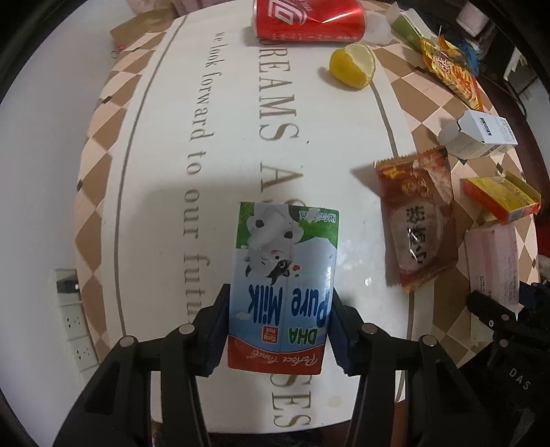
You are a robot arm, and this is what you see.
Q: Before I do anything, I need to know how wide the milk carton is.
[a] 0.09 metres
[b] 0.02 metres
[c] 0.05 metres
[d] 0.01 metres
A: [c] 0.05 metres
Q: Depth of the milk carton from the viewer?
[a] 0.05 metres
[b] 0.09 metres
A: [b] 0.09 metres
